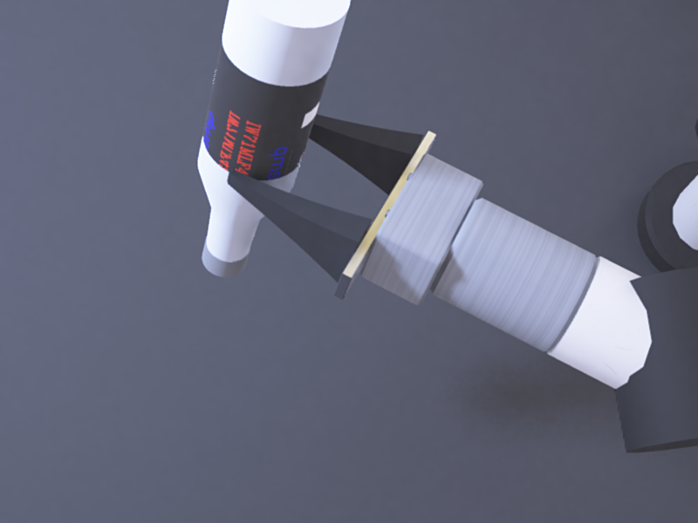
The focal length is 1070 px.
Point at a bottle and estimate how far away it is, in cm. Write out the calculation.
Position in the image: (262, 111)
Edges: (206, 114), (306, 145)
Apparent size = √((306 - 206)² + (145 - 114)²) = 105 px
True size ≈ 5.8 cm
Depth = focal length × true size / apparent size = 1070 × 5.8 / 105 = 59.1 cm
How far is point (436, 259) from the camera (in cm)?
58.5
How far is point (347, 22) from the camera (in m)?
1.02
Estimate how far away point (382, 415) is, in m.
0.93
